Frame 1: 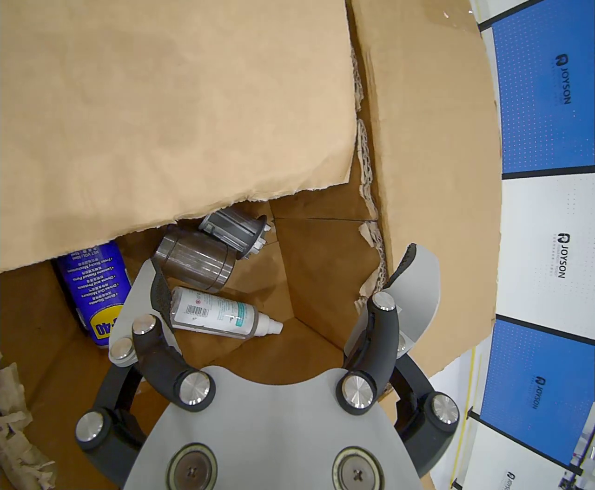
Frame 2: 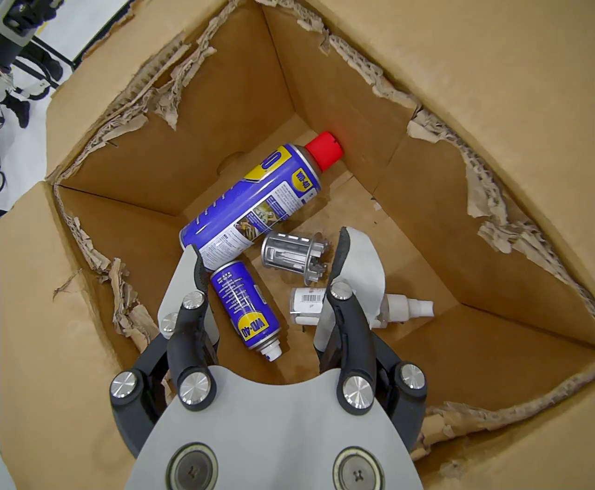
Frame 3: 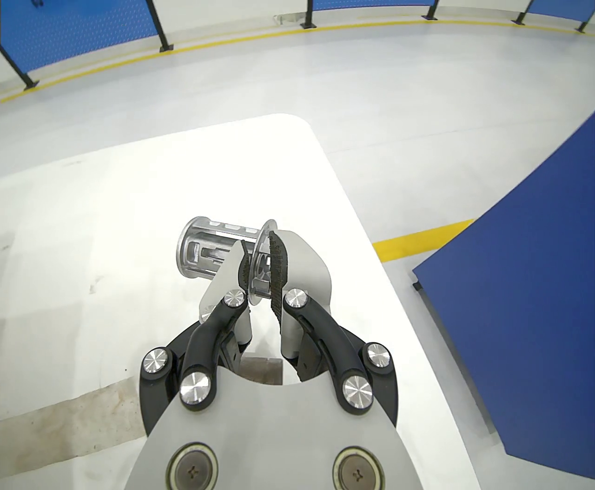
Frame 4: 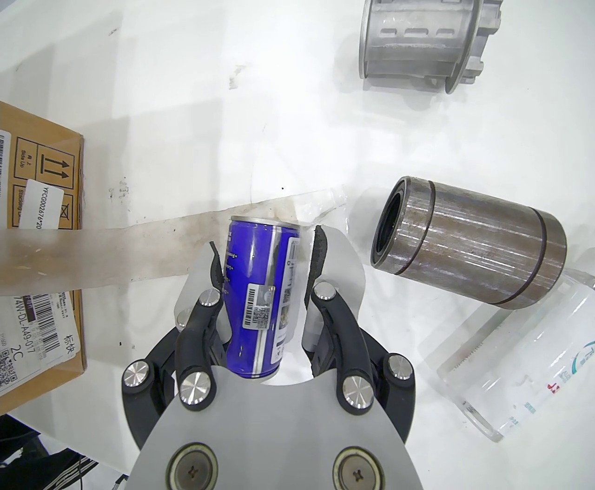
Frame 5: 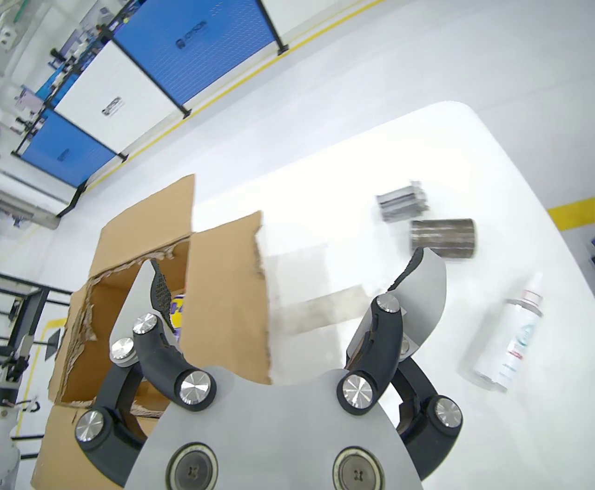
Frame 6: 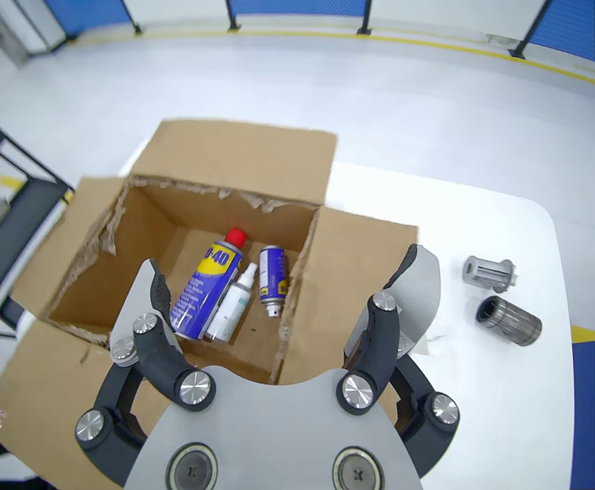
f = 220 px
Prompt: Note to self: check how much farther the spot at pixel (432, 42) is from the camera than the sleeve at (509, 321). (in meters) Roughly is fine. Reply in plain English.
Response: Something like 1.58 meters.

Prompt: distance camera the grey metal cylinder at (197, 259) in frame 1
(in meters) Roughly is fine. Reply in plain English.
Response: I'd estimate 0.20 meters.

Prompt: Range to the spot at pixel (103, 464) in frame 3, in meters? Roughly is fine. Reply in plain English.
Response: 0.17 meters or so.

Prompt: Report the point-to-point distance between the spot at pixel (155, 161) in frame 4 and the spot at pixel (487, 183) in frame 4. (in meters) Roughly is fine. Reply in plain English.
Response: Roughly 0.25 meters.

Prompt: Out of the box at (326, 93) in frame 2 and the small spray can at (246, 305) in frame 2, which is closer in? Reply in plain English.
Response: Closer: the box

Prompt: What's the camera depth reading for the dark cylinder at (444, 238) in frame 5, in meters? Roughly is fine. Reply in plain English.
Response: It's about 0.27 meters away.

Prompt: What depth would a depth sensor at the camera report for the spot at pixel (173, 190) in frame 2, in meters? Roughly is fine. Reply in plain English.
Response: It's 0.28 meters away.

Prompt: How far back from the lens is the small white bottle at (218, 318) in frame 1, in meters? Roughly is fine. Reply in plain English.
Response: Estimated at 0.23 meters.

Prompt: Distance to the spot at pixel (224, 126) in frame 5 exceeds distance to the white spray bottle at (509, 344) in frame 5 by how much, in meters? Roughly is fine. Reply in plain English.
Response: Around 2.05 meters, I think.

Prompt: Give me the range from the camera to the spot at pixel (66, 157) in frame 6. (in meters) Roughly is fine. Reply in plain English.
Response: Looks like 1.70 meters.

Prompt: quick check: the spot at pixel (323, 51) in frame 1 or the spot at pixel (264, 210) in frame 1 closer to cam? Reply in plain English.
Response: The spot at pixel (323, 51) in frame 1 is nearer the lens.

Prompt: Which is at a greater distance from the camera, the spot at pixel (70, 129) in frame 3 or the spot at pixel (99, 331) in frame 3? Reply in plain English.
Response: The spot at pixel (70, 129) in frame 3 is further away.

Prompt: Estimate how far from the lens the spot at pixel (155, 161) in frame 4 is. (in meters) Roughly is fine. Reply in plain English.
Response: The camera is 0.19 meters from the spot at pixel (155, 161) in frame 4.

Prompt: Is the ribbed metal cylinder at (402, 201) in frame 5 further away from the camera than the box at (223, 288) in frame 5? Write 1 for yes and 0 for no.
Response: 1

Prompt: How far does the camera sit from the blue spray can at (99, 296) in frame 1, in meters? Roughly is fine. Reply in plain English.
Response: It's roughly 0.18 meters from the lens.

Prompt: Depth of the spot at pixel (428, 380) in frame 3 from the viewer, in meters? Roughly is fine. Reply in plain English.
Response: It's 0.18 meters away.

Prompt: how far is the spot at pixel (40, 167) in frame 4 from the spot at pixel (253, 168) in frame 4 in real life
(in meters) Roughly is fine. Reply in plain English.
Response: roughly 0.17 meters

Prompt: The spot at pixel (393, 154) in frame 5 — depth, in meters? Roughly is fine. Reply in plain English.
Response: About 0.41 meters from the camera.

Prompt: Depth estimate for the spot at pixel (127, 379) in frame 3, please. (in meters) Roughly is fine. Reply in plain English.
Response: Roughly 0.20 meters.

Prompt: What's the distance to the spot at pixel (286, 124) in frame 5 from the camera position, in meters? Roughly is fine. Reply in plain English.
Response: Maybe 1.78 meters.

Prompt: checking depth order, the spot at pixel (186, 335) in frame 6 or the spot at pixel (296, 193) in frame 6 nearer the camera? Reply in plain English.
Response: The spot at pixel (296, 193) in frame 6 sits closer.

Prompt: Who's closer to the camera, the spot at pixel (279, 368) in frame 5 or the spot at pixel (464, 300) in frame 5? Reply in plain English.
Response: The spot at pixel (464, 300) in frame 5, it seems.

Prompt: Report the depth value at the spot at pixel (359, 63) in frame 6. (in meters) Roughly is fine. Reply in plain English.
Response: 1.85 meters, roughly.

